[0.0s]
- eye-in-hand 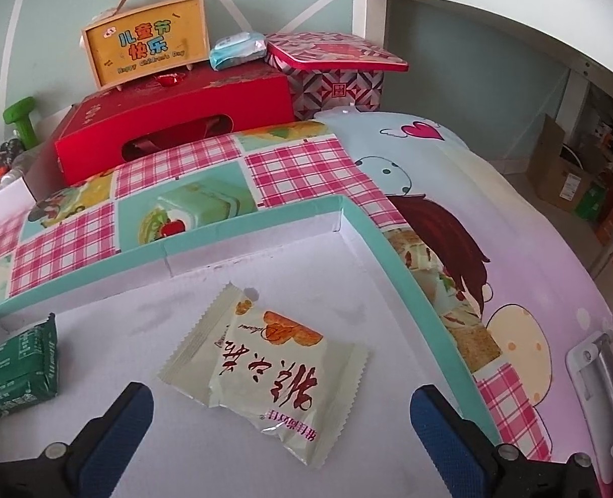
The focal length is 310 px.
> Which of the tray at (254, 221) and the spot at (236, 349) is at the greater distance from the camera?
Between the tray at (254, 221) and the spot at (236, 349), the more distant from the lens is the tray at (254, 221).
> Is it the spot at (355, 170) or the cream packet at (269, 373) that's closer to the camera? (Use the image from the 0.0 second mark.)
Looking at the spot at (355, 170) and the cream packet at (269, 373), what sits nearer the lens is the cream packet at (269, 373).
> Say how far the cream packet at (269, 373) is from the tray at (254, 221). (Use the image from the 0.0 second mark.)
Straight-line distance, the cream packet at (269, 373) to the tray at (254, 221): 3.9 inches.
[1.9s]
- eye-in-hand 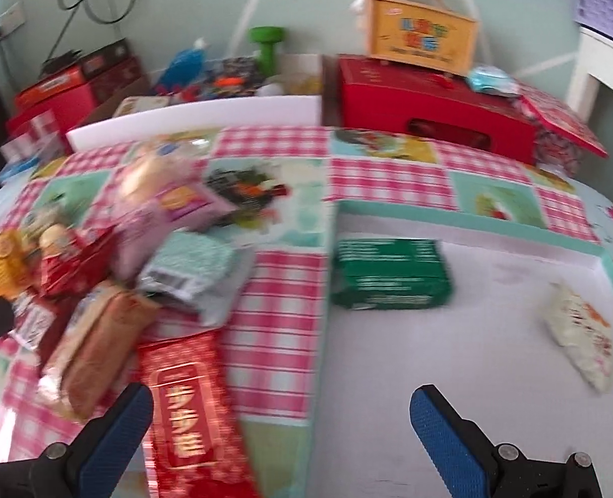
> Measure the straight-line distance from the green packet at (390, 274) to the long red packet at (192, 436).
Taking depth into account, the green packet at (390, 274) and the long red packet at (192, 436) are 5.8 inches apart.
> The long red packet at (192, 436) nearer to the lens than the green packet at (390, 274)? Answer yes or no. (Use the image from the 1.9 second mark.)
Yes
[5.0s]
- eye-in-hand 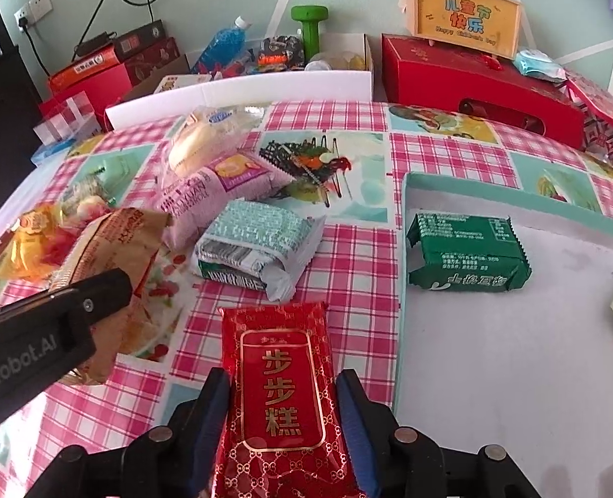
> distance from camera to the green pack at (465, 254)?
In camera coordinates, the green pack at (465, 254) has a depth of 6.3 inches.
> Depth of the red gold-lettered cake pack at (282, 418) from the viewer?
The red gold-lettered cake pack at (282, 418) appears at a camera distance of 3.8 inches.
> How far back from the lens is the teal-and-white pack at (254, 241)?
Relative to the camera, the teal-and-white pack at (254, 241) sits at a depth of 7.0 inches.
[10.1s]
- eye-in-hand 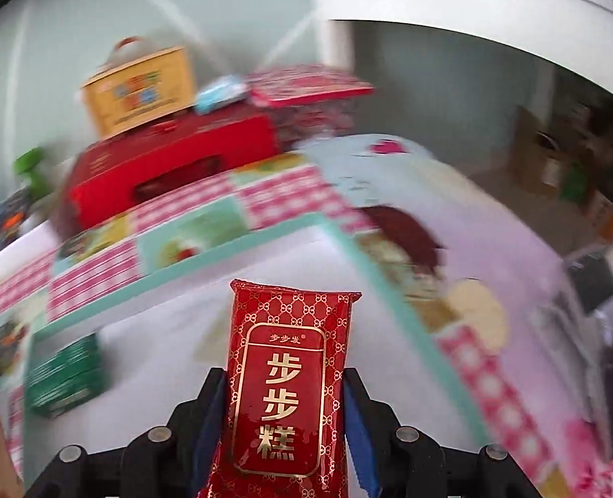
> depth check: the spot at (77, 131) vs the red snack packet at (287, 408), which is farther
Out of the spot at (77, 131) and the red snack packet at (287, 408), the one further from the camera is the spot at (77, 131).
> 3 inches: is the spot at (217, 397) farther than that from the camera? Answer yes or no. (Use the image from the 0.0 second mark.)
Yes
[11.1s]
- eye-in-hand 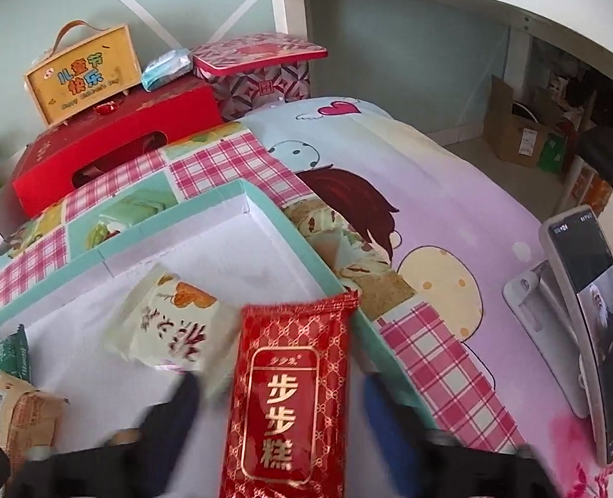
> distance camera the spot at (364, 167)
The distance between the lens and the spot at (364, 167) is 10.6 inches.
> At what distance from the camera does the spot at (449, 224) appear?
The image puts the spot at (449, 224) at a depth of 8.6 inches.
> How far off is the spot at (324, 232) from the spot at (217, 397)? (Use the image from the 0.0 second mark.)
The segment joining the spot at (217, 397) and the spot at (324, 232) has a length of 5.2 inches.
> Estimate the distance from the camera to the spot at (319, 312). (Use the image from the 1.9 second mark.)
Measured from the camera, the spot at (319, 312) is 7.9 inches away.
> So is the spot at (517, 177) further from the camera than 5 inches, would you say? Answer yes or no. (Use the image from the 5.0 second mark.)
Yes
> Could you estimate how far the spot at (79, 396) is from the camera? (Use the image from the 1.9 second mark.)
The scene depth at the spot at (79, 396) is 5.1 inches.
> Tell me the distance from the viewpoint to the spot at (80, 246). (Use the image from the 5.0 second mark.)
The spot at (80, 246) appears at a camera distance of 4.7 inches.
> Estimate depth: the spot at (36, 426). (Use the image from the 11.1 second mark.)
The distance between the lens and the spot at (36, 426) is 4.0 inches.
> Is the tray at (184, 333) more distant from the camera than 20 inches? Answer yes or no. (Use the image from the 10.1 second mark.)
No
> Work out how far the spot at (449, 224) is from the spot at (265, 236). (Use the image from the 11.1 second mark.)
Taking depth into account, the spot at (449, 224) and the spot at (265, 236) are 5.5 inches apart.
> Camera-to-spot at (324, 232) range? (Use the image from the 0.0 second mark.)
The spot at (324, 232) is at a depth of 8.5 inches.
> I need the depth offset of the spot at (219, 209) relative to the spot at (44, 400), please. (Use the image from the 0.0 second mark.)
Compared with the spot at (44, 400), the spot at (219, 209) is farther from the lens by 4.6 inches.
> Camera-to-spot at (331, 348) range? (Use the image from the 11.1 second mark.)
The spot at (331, 348) is at a depth of 4.5 inches.
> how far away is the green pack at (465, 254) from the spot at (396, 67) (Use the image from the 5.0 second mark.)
The green pack at (465, 254) lies at a distance from the spot at (396, 67) of about 13.9 inches.
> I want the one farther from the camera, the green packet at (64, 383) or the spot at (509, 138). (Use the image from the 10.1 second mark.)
Out of the green packet at (64, 383) and the spot at (509, 138), the one further from the camera is the spot at (509, 138).
